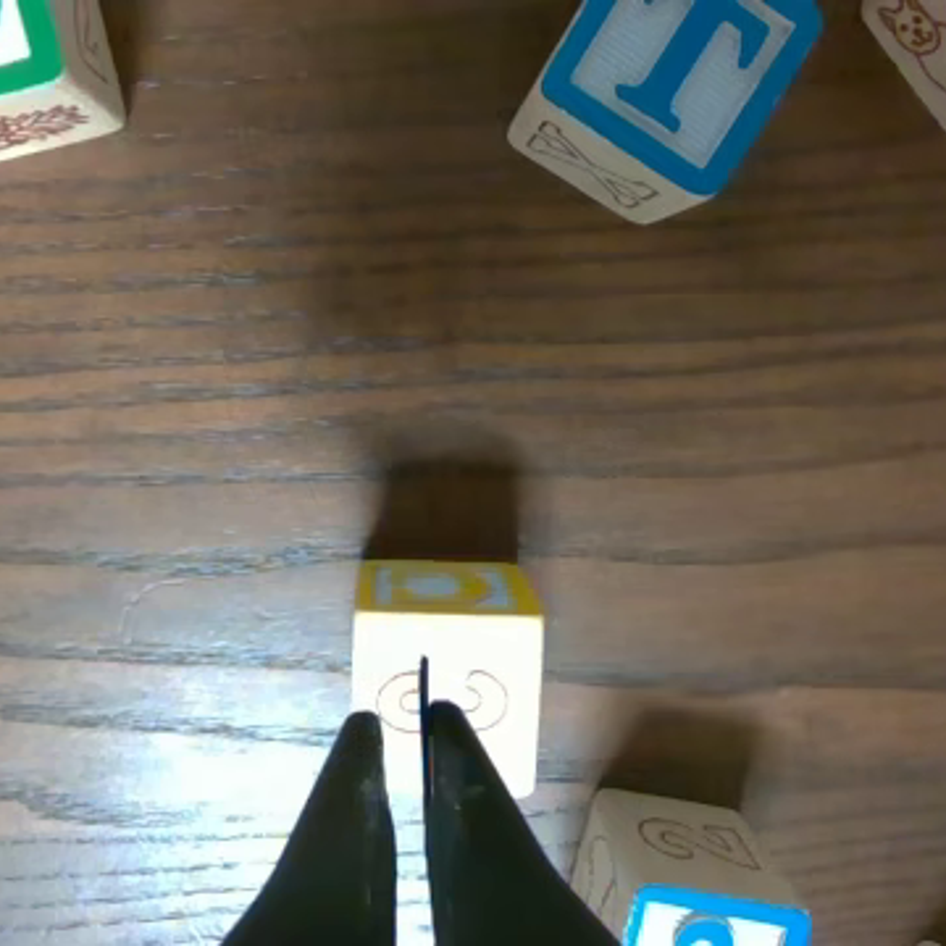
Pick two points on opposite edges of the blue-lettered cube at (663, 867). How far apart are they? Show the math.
Physical span ≈ 3.6 cm
Edges: (571, 867), (773, 867)
Apparent span = 773 − 571 = 202 px
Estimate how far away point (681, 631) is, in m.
0.161
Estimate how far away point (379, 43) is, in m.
0.144
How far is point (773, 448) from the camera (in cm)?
15.5
